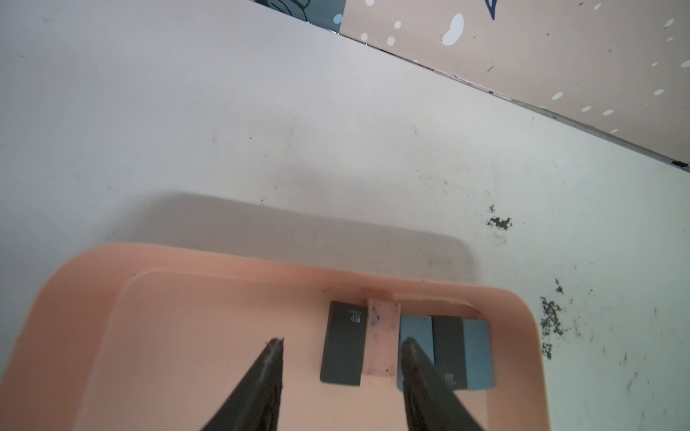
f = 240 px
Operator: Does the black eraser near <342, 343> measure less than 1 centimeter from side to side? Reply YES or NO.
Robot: NO
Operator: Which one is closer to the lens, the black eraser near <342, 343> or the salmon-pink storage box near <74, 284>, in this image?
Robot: the salmon-pink storage box
